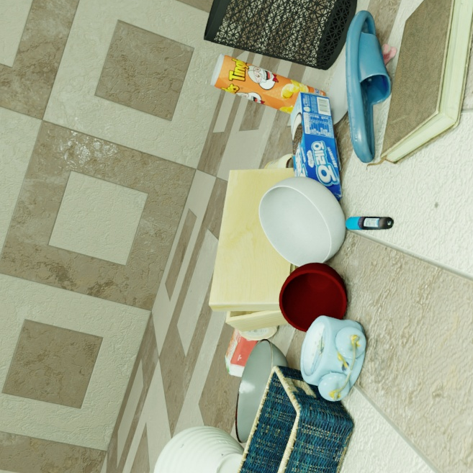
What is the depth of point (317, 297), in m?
0.839
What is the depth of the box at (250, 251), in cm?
105.1
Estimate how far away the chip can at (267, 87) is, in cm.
124.9
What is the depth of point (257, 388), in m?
0.935
